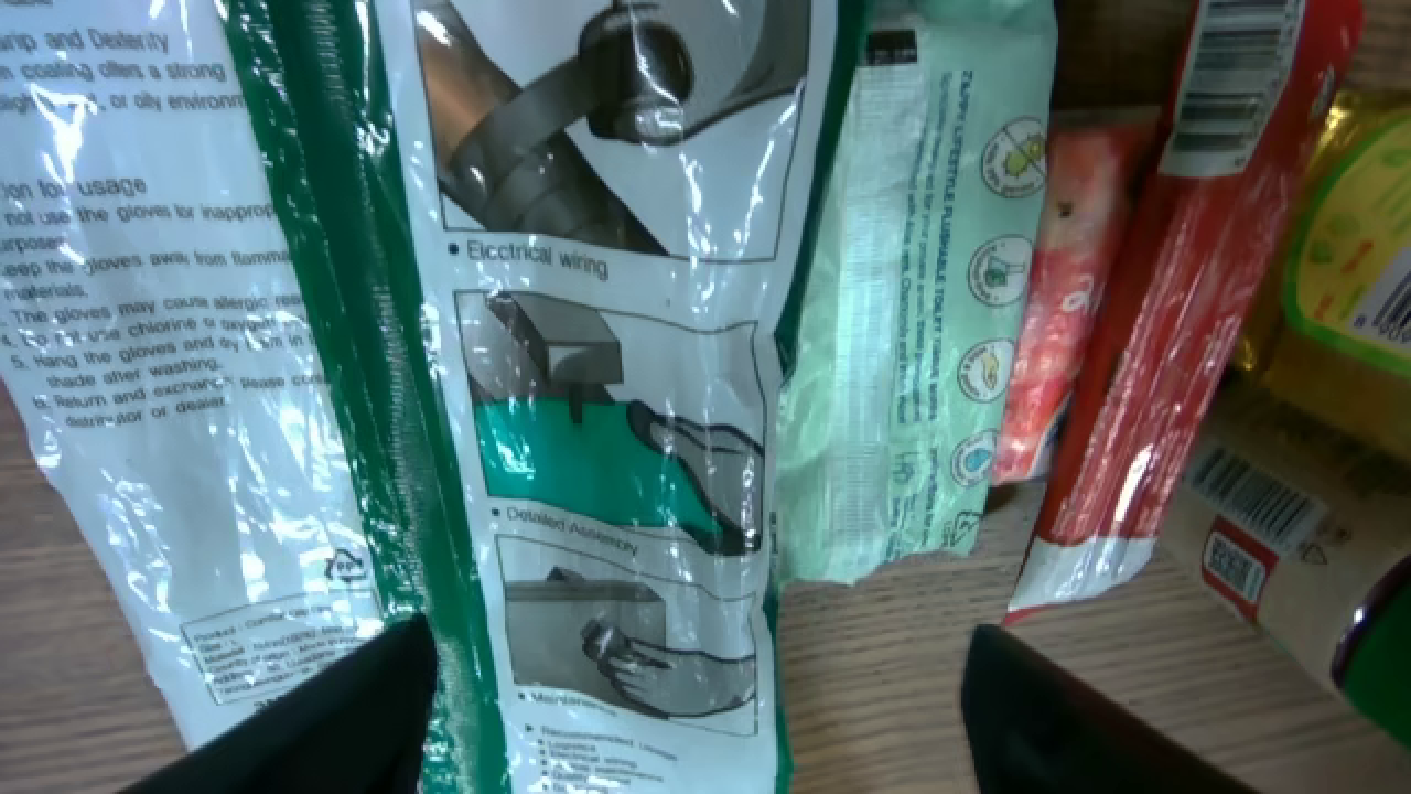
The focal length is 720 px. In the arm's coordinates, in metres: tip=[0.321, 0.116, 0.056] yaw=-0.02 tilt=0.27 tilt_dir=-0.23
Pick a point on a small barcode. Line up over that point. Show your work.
Small barcode: pixel (1242, 95)
Going straight down, the gripper lands at: (654, 531)
Gap right in the picture ≈ 0.094 m
Gap up in the picture ≈ 0.065 m
Picture right, in the arm's axes = (cos(yaw), sin(yaw)) = (cos(-0.02), sin(-0.02)) = (1.000, -0.020)
Picture up, in the arm's axes = (-sin(yaw), cos(yaw)) = (0.020, 1.000)
Move = gap right · picture right + gap up · picture up = 0.094 · (1.000, -0.020) + 0.065 · (0.020, 1.000) = (0.095, 0.063) m
Goal = tip + move = (0.321, 0.116) + (0.095, 0.063) = (0.416, 0.179) m
Length of the move = √(0.095² + 0.063²) = 0.114 m
Lined up already (within 0.02 m)? 0.114 ≥ 0.02, so no
